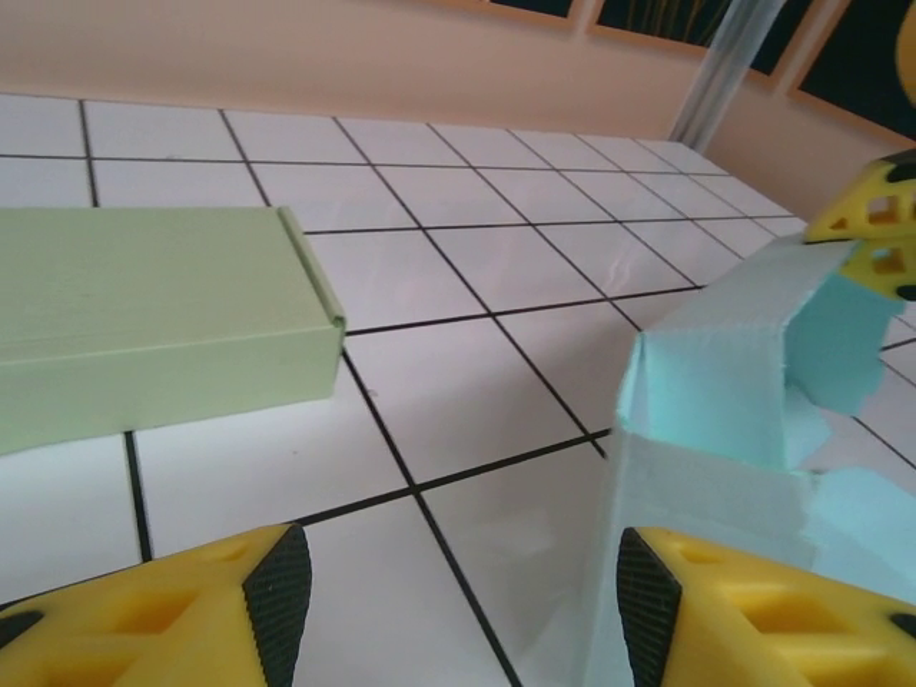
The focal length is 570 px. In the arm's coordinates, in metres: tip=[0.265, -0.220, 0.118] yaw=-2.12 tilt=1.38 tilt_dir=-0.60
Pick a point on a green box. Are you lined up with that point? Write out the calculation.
Green box: pixel (145, 317)
Going straight down, the gripper lands: below the picture
Offset right in the picture ≈ -0.108 m
Offset up in the picture ≈ 0.125 m
Picture right, in the arm's axes = (cos(yaw), sin(yaw)) = (cos(-2.12), sin(-2.12)) = (-0.522, -0.853)
Picture up, in the arm's axes = (-sin(yaw), cos(yaw)) = (0.853, -0.522)
Move = offset right * picture right + offset up * picture up = -0.108 * (-0.522, -0.853) + 0.125 * (0.853, -0.522) = (0.163, 0.027) m
Goal = tip + move = (0.265, -0.220) + (0.163, 0.027) = (0.428, -0.193) m
Distance to move = sqrt(0.163^2 + 0.027^2) = 0.165 m
Lined up (within 0.02 m)? 0.165 >= 0.02, so no
